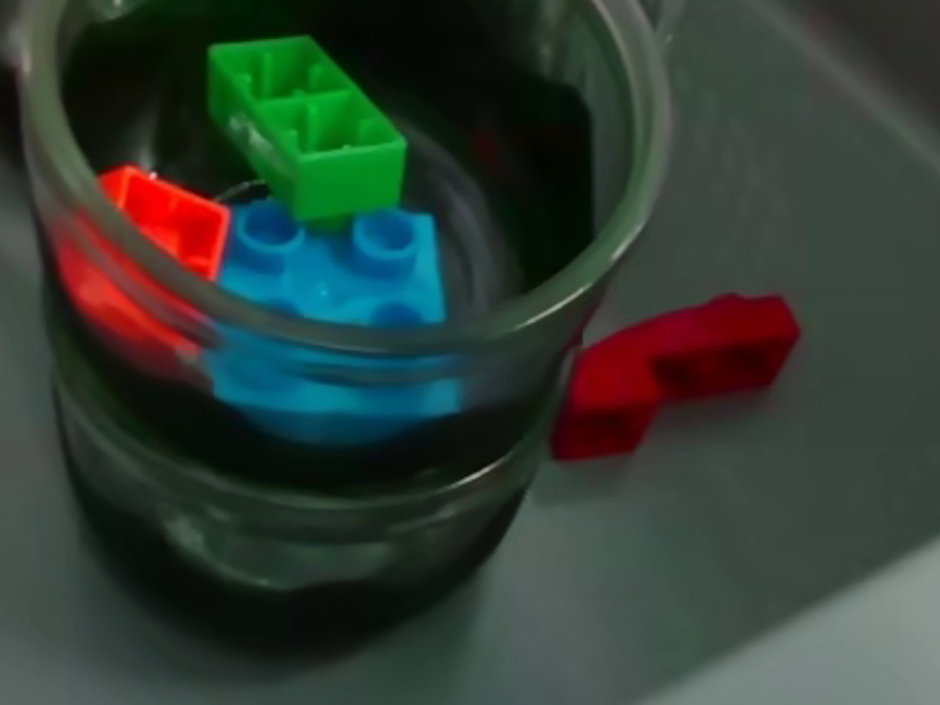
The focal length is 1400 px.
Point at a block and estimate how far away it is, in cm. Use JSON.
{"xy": [293, 114], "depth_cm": 19.5}
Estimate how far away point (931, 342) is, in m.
0.277
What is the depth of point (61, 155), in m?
0.154
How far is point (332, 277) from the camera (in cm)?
19.4
